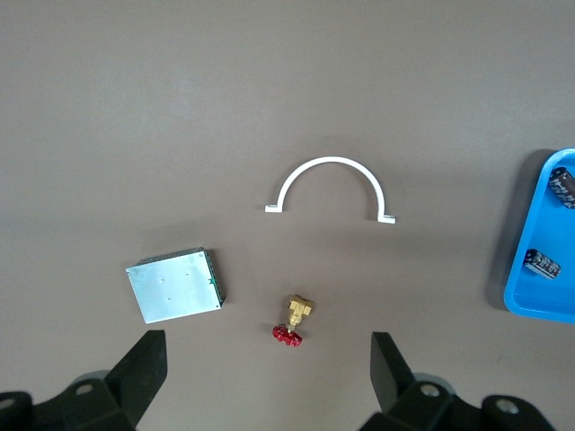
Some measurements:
need width of the grey box
Give it in mm. No need to be exact. Digits only. 132
Estimate the distance from the camera to the grey box. Give it in mm. No need to be exact. Digits only. 543
